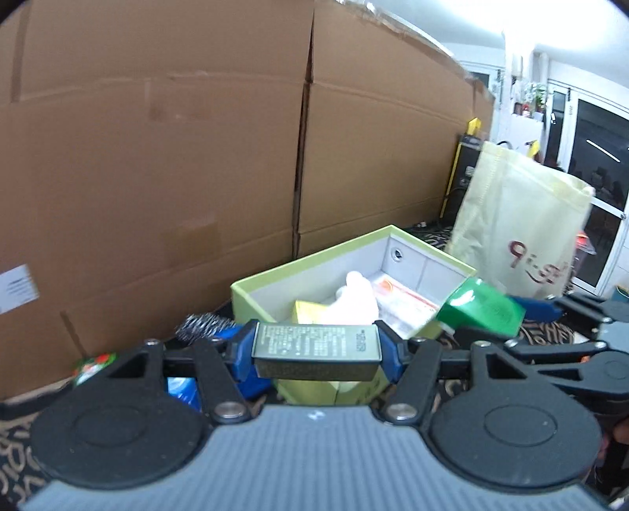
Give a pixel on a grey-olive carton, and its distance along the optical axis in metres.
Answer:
(315, 346), 0.118 metres

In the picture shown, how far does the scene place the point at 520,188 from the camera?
0.36 metres

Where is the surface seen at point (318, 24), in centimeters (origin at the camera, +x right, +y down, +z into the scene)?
(0.5, -29.8, 28.9)

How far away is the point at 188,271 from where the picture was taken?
1.015 feet

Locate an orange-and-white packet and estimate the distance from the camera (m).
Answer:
(401, 295), 0.435 m

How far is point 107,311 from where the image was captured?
251mm

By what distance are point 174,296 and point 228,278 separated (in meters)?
0.07

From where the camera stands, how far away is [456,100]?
23.62 inches

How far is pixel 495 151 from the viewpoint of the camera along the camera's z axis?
41.2cm

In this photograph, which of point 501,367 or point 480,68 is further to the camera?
point 480,68

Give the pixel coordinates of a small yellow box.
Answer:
(309,313)

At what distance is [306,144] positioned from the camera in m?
0.37

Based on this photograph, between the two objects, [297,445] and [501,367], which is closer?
[297,445]

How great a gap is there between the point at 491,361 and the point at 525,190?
1.322 feet

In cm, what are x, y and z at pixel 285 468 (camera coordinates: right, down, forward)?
(-0.6, 4.0, 4.5)

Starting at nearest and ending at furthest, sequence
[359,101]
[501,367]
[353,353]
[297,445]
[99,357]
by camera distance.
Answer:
[297,445]
[501,367]
[353,353]
[99,357]
[359,101]

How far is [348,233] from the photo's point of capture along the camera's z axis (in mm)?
519

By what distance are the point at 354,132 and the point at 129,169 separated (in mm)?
322

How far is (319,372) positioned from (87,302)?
26.0 centimetres

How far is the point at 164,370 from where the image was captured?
8.0 cm
